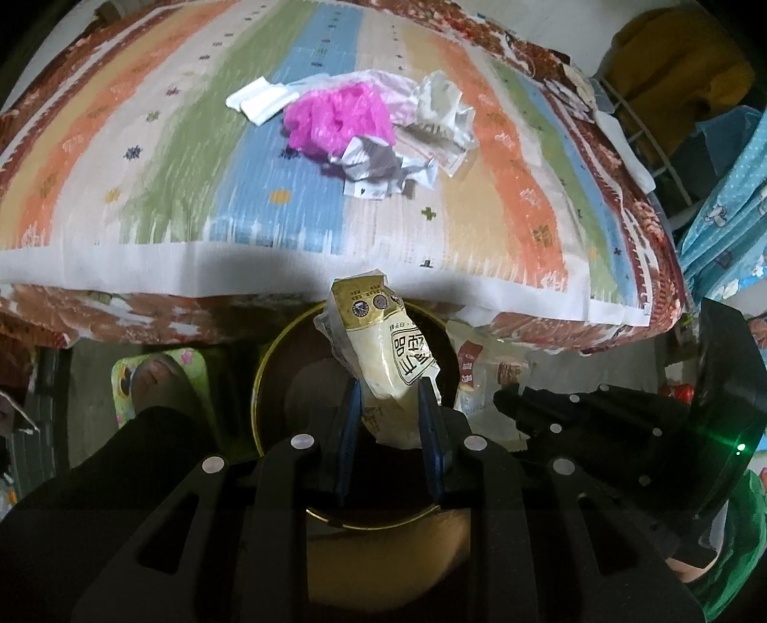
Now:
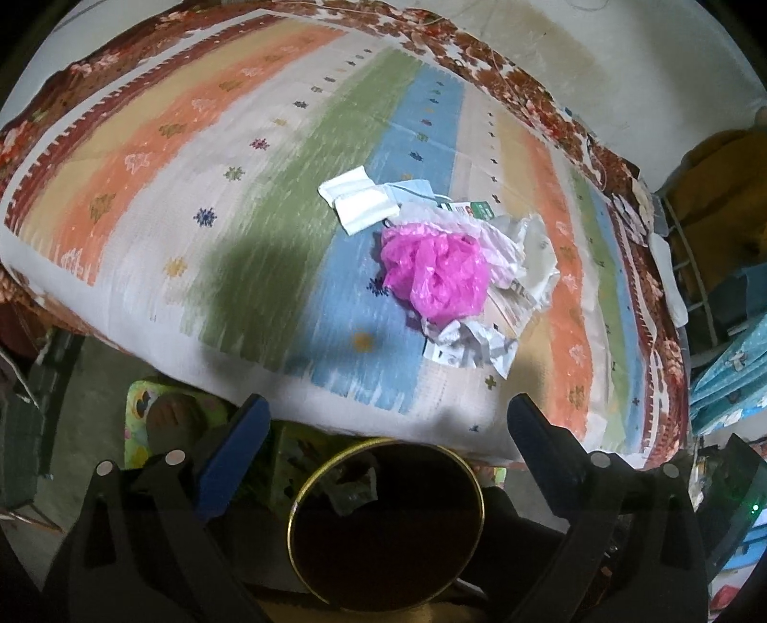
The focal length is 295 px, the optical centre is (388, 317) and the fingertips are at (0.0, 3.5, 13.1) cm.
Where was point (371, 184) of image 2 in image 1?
[271, 85]
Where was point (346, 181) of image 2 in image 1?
[249, 90]
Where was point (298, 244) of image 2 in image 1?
[212, 143]
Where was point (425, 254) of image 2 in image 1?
[319, 105]
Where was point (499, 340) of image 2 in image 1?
[418, 162]
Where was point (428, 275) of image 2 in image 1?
[327, 121]
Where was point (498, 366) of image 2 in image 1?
[422, 182]
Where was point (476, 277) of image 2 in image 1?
[372, 109]
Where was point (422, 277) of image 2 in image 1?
[319, 122]
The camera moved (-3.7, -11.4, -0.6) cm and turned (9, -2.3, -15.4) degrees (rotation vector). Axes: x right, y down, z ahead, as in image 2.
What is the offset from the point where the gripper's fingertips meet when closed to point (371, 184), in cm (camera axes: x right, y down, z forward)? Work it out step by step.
In image 1: (271, 85)
Lens distortion: too large to triangulate
Estimated depth ≈ 30.9 cm
Right of the camera ≈ -1.9 cm
Down from the camera ≈ -15.0 cm
Offset = (right, down, depth) - fingertips = (-1.9, -15.0, 30.9) - (0.0, 3.5, 13.1) = (-1.9, -18.5, 17.8) cm
If I closed now, would that point be between the fingertips? no
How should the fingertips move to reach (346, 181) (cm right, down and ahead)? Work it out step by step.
In image 1: (249, 90)
Lens distortion: too large to triangulate
Estimated depth ≈ 29.8 cm
Right of the camera ≈ -4.6 cm
Down from the camera ≈ -14.9 cm
Offset = (right, down, depth) - fingertips = (-4.6, -14.9, 29.8) - (0.0, 3.5, 13.1) = (-4.6, -18.4, 16.7) cm
If I closed now, would that point be between the fingertips? no
